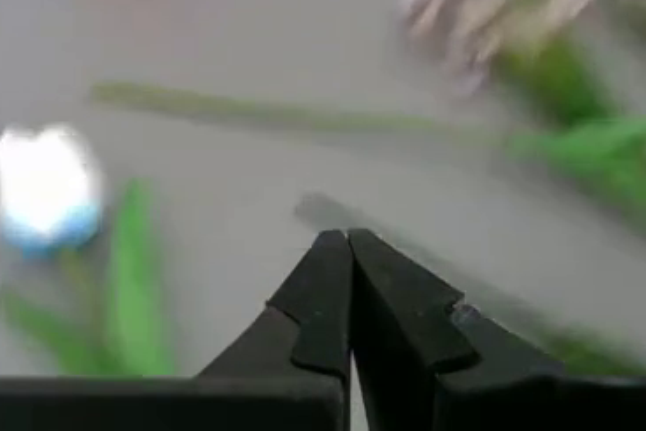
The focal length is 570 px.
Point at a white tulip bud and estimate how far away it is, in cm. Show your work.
Position in the image: (46, 185)
Endpoints: (44, 126), (52, 251)
Size in pixels = √((52 − 44)² + (251 − 126)²) = 125 px
True size ≈ 4.7 cm
Distance = focal length × true size ÷ size in pixels = 570 × 4.7 ÷ 125 = 21.4 cm
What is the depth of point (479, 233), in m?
0.270
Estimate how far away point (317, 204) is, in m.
0.256
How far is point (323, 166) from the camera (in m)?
0.266
